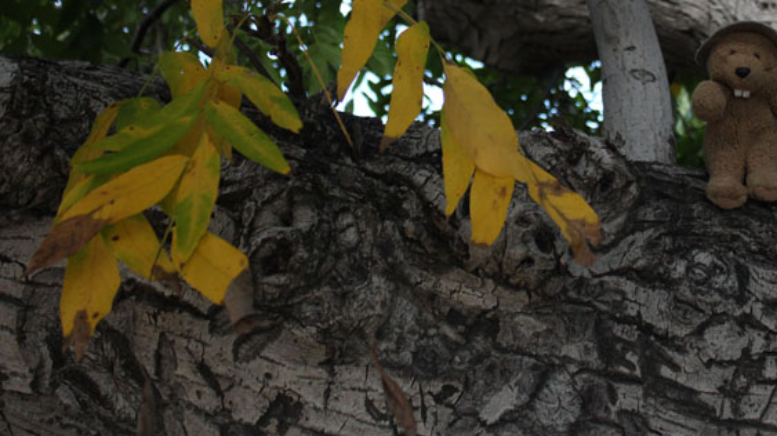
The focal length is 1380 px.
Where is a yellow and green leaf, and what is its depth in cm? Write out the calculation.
Location: (108, 207)
Edge pixels: (26, 271), (184, 156)
Apparent size = √((184 - 26)² + (271 - 156)²) = 195 px
True size ≈ 9.3 cm
Distance = focal length · true size / apparent size = 1380 · 9.3 / 195 = 65.8 cm
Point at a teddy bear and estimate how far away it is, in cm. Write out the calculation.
Location: (745, 112)
Edge pixels: (743, 203), (745, 22)
Apparent size = √((745 - 743)² + (203 - 22)²) = 181 px
True size ≈ 11.6 cm
Distance = focal length · true size / apparent size = 1380 · 11.6 / 181 = 88.4 cm
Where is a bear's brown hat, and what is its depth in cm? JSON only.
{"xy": [752, 29], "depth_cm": 91.0}
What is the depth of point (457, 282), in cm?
81.1
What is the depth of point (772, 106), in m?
0.904
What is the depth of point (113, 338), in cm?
78.2
